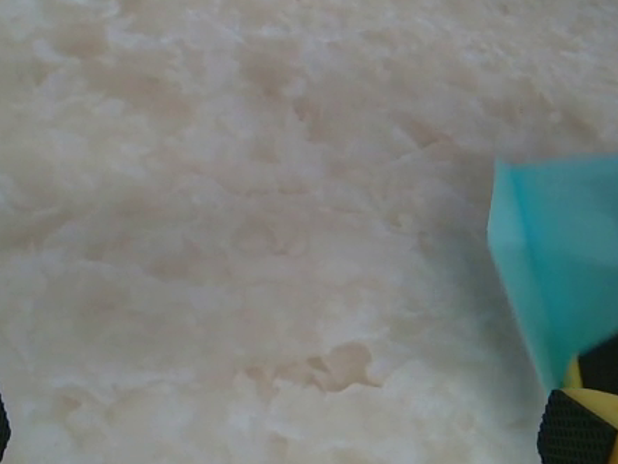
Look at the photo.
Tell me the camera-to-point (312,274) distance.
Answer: ~340 mm
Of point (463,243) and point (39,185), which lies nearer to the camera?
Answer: Point (39,185)
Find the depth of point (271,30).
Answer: ~426 mm
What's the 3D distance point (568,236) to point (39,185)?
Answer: ~304 mm
